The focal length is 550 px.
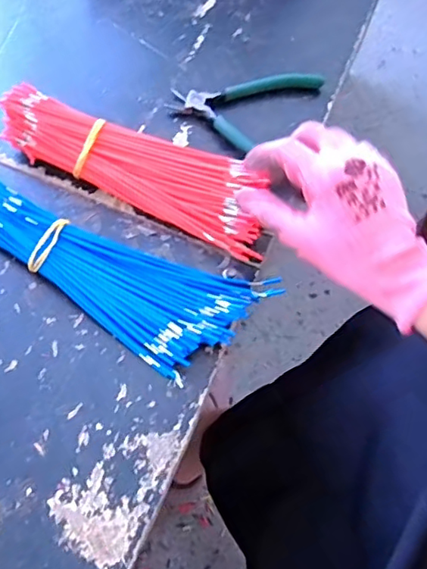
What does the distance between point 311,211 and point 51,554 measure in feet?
0.92

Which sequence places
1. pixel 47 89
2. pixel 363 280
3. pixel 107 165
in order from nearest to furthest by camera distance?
pixel 363 280
pixel 107 165
pixel 47 89

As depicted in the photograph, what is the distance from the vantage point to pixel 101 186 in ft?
1.53

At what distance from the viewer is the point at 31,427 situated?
0.38 metres

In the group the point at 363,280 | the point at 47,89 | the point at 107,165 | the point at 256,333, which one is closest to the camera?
the point at 363,280

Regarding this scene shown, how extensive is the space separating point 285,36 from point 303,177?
0.29 m

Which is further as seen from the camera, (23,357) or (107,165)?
(107,165)

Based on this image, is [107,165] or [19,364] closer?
[19,364]

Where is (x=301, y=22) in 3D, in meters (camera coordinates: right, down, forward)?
(0.091, -0.283, 0.612)

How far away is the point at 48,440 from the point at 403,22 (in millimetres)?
1443

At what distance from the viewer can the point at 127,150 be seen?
469 millimetres

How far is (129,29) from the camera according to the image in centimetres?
58.2

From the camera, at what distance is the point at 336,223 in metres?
0.38

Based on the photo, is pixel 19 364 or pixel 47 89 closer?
pixel 19 364

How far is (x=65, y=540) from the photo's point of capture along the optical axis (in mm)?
344

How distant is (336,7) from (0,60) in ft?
1.21

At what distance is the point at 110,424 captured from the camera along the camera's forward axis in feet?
1.26

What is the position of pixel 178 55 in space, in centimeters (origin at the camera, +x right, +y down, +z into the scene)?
(-3.9, -23.7, 56.9)

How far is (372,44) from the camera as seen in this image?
1.41 m

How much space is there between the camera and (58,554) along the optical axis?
339 mm

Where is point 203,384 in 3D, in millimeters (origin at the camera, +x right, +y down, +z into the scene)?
(-10, 73, 407)

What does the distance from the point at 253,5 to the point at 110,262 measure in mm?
362

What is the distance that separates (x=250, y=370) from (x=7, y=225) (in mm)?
656
